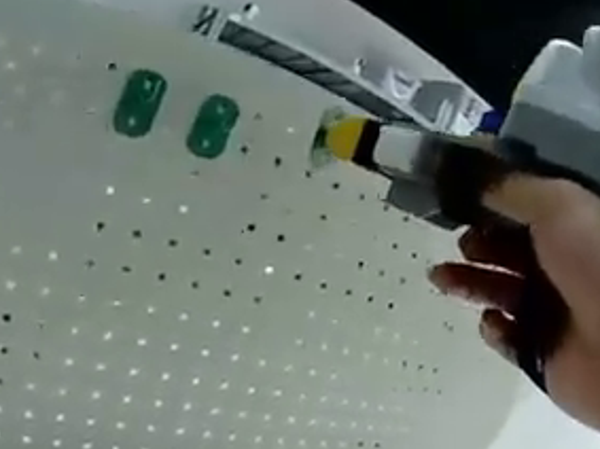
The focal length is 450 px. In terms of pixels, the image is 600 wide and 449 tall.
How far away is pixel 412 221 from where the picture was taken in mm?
386

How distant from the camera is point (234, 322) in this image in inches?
13.19

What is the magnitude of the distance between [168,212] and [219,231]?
39 mm

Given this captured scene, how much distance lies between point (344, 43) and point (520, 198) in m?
3.228

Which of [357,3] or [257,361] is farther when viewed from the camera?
[357,3]

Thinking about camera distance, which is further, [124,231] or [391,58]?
[391,58]

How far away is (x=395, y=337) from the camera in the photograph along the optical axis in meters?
0.410

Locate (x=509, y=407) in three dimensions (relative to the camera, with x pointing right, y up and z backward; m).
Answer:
(0.305, -0.241, -0.548)

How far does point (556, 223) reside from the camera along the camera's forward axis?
140 mm

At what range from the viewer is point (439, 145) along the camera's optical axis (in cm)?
18.9

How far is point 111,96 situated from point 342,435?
373 mm

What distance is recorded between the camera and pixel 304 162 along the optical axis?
32.9 centimetres

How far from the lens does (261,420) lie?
368mm

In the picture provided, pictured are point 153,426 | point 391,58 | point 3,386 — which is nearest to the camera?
point 3,386

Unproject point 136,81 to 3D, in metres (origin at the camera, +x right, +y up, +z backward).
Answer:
(-0.101, 0.098, -0.267)

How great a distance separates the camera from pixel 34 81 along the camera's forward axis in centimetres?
23.8

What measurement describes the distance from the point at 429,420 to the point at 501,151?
40.4 centimetres

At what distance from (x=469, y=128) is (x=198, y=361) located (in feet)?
10.669

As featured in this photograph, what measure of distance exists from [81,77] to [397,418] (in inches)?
17.21

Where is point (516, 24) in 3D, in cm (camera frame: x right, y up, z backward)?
(141.8, 146.2, -258.0)

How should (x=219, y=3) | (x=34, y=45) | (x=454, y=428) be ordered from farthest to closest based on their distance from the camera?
(x=219, y=3) > (x=454, y=428) > (x=34, y=45)

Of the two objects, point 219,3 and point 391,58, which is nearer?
point 219,3

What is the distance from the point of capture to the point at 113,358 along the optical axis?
299 millimetres
